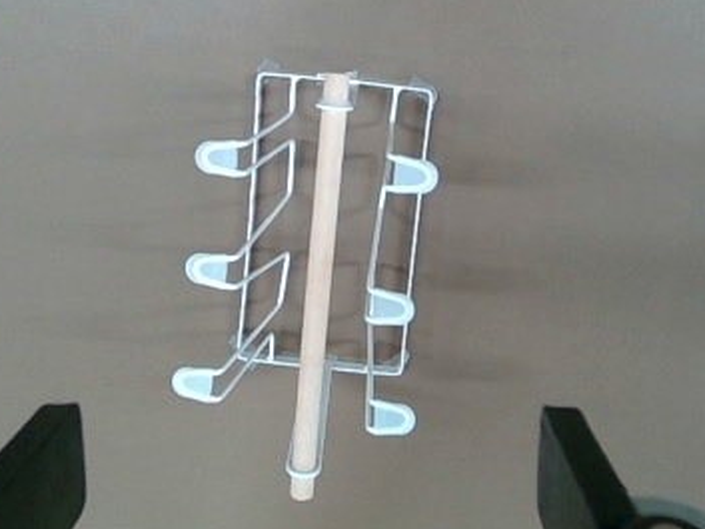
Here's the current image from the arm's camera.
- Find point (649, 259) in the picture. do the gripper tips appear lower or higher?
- lower
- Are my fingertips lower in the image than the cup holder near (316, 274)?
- yes
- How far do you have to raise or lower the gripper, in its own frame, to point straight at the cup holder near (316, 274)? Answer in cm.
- down 2.4 centimetres
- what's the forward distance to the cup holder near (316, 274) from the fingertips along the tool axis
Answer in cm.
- 26.4 centimetres
